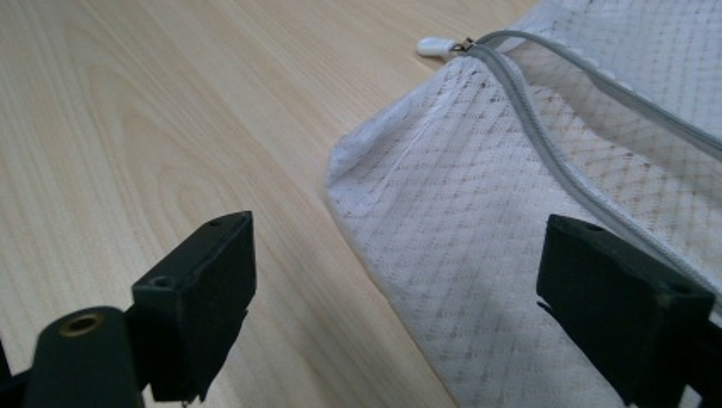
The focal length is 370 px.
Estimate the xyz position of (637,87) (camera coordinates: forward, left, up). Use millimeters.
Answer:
(154, -117, 49)

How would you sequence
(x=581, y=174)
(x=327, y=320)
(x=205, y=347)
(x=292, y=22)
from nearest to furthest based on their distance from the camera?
1. (x=205, y=347)
2. (x=327, y=320)
3. (x=581, y=174)
4. (x=292, y=22)

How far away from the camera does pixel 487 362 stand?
109 mm

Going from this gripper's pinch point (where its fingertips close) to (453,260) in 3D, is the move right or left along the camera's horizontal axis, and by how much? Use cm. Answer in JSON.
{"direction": "right", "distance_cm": 2.3}

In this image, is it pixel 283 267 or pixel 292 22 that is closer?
pixel 283 267

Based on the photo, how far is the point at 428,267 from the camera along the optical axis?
124 mm

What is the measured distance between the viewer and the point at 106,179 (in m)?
0.148

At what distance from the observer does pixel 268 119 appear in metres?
0.159

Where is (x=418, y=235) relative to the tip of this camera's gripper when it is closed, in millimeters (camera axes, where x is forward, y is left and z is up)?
(17, -11, -5)

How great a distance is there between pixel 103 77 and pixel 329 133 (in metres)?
0.118

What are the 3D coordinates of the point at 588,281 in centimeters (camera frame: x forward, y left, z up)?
(7.5, -4.6, -1.6)

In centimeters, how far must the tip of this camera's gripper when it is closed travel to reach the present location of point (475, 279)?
3.6

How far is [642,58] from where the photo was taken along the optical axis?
6.42 inches

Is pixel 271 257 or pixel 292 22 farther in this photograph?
pixel 292 22

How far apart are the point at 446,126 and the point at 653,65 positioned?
10.1cm

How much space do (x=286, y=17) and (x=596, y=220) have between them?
17.2cm

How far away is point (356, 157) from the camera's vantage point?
136 mm

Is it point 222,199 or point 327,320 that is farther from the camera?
point 222,199

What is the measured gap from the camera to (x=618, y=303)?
0.222 ft

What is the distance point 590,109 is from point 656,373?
0.117 meters

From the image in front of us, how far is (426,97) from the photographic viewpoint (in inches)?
5.95

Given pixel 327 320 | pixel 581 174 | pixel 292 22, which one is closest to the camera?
pixel 327 320

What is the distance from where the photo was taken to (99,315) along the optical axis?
6.0 cm

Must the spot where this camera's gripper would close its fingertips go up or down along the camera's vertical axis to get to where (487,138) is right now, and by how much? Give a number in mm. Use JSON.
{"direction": "up", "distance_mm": 32}

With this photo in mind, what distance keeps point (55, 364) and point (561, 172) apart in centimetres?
15.1

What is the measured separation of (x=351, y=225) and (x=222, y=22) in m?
0.138

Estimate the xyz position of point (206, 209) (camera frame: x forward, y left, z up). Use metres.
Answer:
(0.139, 0.058, -0.002)
